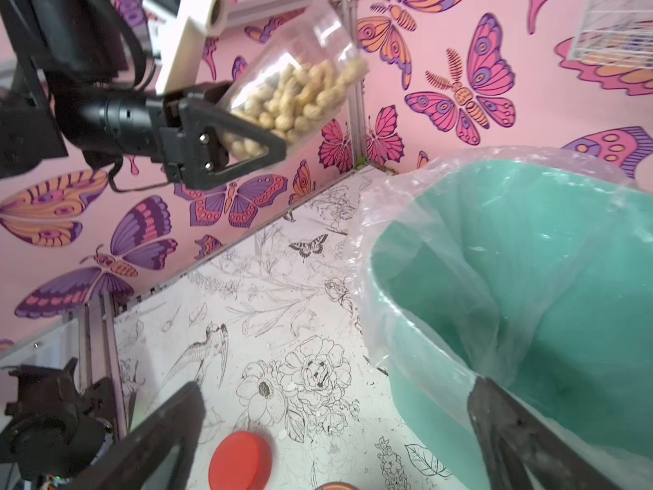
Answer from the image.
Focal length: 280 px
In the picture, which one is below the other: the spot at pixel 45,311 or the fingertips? the fingertips
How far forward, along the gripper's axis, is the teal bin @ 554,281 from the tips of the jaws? 19.1 cm
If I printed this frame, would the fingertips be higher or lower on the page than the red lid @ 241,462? higher
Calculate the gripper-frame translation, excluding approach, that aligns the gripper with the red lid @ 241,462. left 11.7 cm / down 28.6 cm
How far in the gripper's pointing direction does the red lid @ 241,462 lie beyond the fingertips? 12.4 cm
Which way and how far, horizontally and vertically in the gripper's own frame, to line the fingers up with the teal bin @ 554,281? right 23.7 cm / down 8.5 cm
